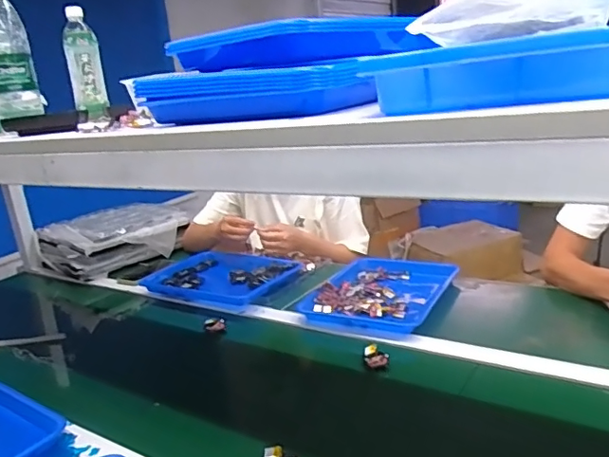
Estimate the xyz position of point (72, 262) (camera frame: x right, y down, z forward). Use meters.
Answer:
(-0.588, 0.085, 1.330)

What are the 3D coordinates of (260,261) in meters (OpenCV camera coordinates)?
(-0.105, 0.078, 1.254)

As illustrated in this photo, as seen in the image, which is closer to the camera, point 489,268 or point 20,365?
point 20,365

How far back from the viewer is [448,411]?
2.380ft

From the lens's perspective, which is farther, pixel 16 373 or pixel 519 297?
pixel 16 373

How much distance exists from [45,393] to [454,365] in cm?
109.2

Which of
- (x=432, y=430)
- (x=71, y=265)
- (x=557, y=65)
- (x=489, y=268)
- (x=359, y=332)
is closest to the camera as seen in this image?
(x=557, y=65)

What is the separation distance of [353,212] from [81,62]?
710 millimetres

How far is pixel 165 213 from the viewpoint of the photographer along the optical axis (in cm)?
145.9

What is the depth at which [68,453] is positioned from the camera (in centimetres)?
69.8

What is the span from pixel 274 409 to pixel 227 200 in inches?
24.37

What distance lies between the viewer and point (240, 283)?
46.31 inches

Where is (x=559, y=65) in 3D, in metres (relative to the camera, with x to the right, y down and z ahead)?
(0.166, -0.106, 0.348)

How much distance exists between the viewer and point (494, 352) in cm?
83.3

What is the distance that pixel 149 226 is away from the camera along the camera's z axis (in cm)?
140.5

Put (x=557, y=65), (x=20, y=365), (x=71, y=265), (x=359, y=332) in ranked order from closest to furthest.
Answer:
(x=557, y=65) < (x=359, y=332) < (x=20, y=365) < (x=71, y=265)

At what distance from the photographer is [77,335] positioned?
135.0 centimetres

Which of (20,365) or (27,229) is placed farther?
(27,229)

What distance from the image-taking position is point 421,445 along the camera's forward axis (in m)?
0.730

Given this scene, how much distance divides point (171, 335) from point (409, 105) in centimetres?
148.8

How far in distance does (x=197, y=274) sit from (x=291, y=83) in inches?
32.35

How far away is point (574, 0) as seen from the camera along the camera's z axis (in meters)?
0.323

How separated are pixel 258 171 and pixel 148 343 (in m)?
1.340
